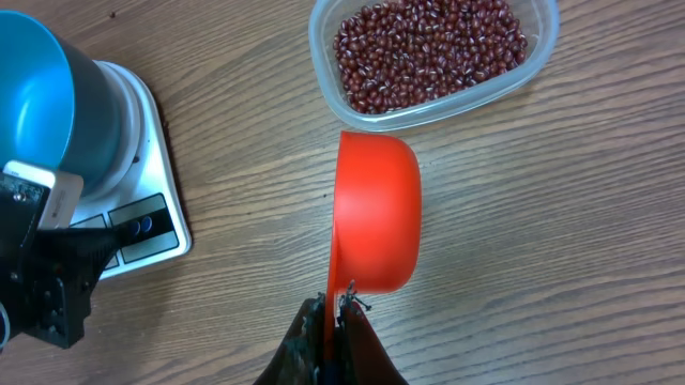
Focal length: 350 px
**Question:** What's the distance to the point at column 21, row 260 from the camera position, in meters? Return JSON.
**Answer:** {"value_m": 0.231}

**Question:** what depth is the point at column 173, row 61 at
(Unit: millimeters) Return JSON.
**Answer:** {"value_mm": 363}

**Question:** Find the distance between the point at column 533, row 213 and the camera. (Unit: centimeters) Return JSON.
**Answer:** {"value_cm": 27.8}

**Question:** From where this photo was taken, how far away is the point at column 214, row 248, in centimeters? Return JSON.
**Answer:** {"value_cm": 34.1}

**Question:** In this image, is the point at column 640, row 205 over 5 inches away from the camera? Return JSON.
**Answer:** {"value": true}

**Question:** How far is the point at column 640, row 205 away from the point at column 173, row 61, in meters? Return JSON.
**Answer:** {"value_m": 0.441}

